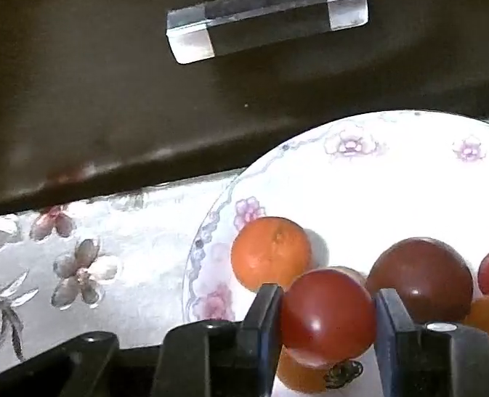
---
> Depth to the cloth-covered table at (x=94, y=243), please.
11.4 inches from the camera.
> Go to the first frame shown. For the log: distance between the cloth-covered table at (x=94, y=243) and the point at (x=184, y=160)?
Somewhere around 2.7 inches.
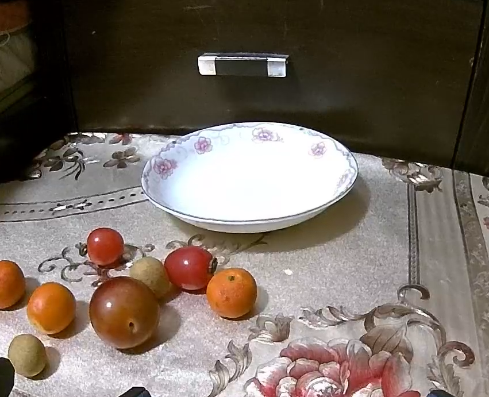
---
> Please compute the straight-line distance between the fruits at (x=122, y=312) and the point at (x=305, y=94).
Roughly 11.6 inches.
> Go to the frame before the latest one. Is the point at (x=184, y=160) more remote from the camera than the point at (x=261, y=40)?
yes
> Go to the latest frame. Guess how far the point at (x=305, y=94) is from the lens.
The depth is 16.9 inches.
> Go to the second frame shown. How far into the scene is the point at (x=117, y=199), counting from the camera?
Roughly 15.3 inches from the viewpoint.
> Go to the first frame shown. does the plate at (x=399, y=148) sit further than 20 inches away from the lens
no
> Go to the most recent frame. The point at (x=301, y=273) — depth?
Close to 11.3 inches.
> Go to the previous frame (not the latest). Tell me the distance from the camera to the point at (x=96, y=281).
The depth is 10.8 inches.
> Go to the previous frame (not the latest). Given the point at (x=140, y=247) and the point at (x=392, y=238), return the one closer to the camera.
The point at (x=392, y=238) is nearer.
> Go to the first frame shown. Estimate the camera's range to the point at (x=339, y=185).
It's 10.4 inches away.
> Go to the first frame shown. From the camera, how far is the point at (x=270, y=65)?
It's 10.4 inches away.
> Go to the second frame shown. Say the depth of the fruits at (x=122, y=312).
8.8 inches or so.
